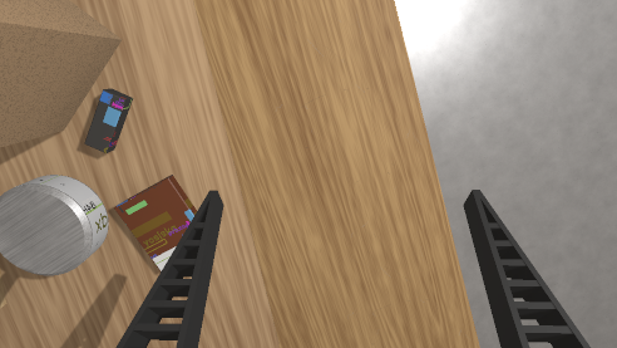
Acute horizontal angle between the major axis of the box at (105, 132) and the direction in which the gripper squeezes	64°
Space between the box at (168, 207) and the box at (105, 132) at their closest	1.7 inches
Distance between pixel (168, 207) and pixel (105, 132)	3.3 inches
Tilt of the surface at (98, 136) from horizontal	0°
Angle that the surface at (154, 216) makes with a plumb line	90°
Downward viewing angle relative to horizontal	73°
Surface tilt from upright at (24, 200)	90°
